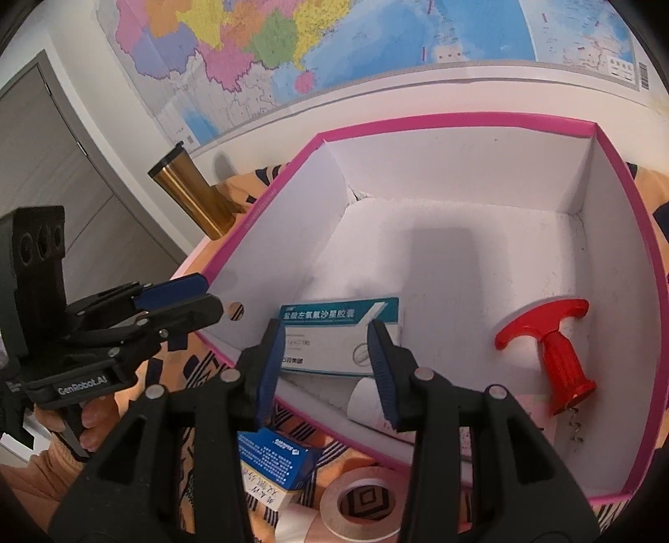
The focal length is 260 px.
Input: What's the depth to pixel 366,143? (Unit: inches) Just the number.
Output: 9.7
Input: How much distance separates the camera from pixel 430,323? (Unit: inches) Just the number.
Output: 7.5
Input: Looking at this photo, what's the depth of pixel 417,64? (Unit: inches) Just the number.
Output: 7.6
Input: I'd like the distance from the camera to pixel 545,265. (Unit: inches) Just the number.
Output: 6.4
Input: For this image, determine the depth of pixel 162,73. (Unit: inches) Just the number.
Output: 13.9
Input: How far off is pixel 412,97 from whoever took this picture? (Unit: inches) Just the number.
Output: 9.0
